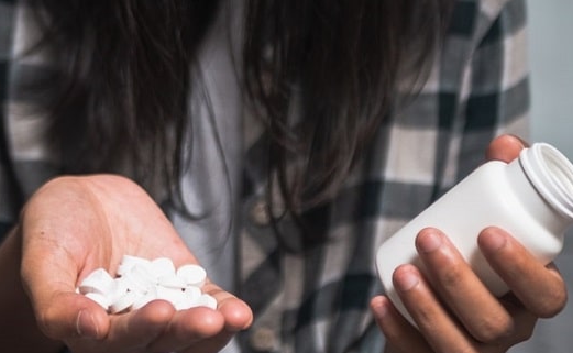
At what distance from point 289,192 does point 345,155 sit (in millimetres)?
54

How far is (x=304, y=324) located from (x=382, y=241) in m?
0.10

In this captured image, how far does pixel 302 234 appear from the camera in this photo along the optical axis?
0.79 m

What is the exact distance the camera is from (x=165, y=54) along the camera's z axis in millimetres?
680

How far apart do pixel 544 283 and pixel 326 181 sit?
27 centimetres

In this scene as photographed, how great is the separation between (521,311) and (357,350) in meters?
0.26

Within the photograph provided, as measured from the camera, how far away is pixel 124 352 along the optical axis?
444 millimetres

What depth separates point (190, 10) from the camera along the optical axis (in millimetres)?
723

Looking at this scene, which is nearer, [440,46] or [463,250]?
[463,250]

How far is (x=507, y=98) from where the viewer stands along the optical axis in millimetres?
840

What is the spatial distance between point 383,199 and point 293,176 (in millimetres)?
84

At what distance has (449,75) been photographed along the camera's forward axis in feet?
2.65

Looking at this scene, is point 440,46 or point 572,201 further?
point 440,46

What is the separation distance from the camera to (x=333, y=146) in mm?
725

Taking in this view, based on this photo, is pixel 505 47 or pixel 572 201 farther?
pixel 505 47

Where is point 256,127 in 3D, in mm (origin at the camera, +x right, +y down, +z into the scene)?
(-25, -41, 761)

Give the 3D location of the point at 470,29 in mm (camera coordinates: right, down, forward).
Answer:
(162, -131, 815)

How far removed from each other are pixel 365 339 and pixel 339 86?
0.22m

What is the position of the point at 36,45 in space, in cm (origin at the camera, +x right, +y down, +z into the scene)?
(-21, -11, 75)

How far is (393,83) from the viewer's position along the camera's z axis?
0.75 metres

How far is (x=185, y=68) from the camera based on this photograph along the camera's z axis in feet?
2.33
